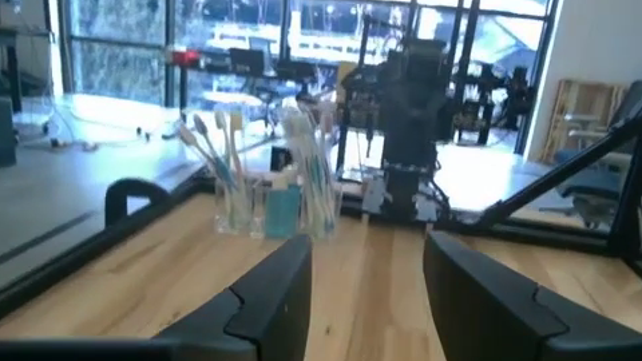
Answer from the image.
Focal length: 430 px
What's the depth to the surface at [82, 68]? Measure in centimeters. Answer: 486.7 centimeters.
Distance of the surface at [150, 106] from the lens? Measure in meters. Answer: 4.838 meters.
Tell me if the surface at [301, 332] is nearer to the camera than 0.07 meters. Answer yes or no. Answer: No.
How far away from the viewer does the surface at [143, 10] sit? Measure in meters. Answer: 4.625 meters.
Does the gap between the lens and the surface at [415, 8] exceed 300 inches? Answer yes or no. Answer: No.
